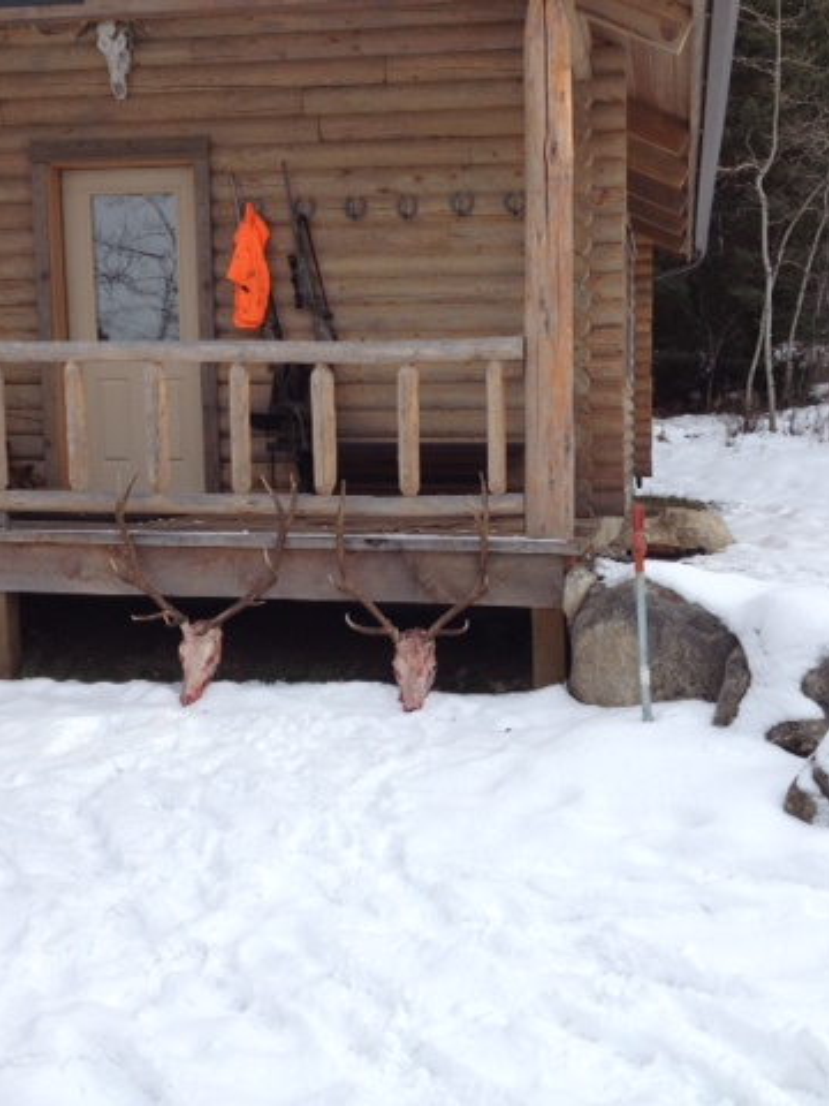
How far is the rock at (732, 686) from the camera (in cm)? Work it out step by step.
Opposite edges: (740, 647), (720, 727)
Physical size ~ 34.5 cm
Size in pixels = sqrt((740 - 720)**2 + (727 - 647)**2) = 82 px
Focal length ~ 1220 px
Distance from the camera = focal length * physical size / size in pixels = 1220 * 34.5 / 82 = 513.3 cm
